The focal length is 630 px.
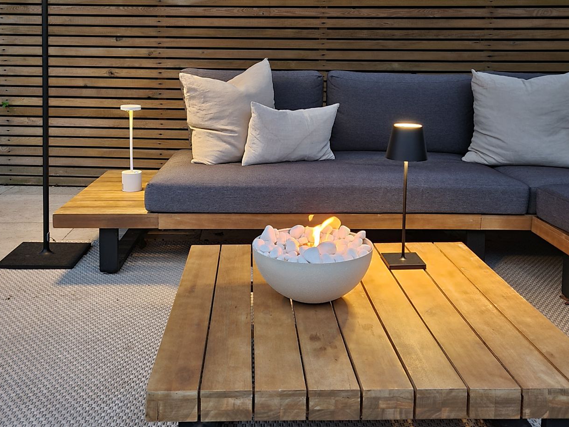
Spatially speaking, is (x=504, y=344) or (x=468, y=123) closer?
(x=504, y=344)

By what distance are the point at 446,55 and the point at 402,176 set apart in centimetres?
194

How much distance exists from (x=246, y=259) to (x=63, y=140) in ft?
10.2

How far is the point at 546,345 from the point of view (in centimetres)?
151

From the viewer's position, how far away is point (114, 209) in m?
2.92

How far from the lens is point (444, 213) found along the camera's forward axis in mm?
2989

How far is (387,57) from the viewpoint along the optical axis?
460cm

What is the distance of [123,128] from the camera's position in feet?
15.6

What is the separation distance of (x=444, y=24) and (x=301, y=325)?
11.6ft

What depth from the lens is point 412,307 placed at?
1745mm

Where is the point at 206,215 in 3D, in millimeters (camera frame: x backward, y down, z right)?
(-2941, 9, -361)

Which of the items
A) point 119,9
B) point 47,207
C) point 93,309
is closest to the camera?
point 93,309

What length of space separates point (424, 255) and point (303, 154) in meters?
1.23

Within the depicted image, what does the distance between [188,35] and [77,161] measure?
1.28 meters

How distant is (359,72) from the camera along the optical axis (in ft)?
13.7

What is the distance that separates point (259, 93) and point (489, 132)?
1.24m

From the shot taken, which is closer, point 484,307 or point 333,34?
point 484,307

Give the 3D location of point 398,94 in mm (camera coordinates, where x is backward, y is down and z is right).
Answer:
(-3634, -683, 657)

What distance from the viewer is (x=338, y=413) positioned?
1.31 m

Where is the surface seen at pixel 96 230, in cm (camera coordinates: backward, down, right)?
(-371, 10, -110)

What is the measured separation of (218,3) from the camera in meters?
4.51

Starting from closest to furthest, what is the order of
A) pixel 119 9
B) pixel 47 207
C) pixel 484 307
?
pixel 484 307 → pixel 47 207 → pixel 119 9
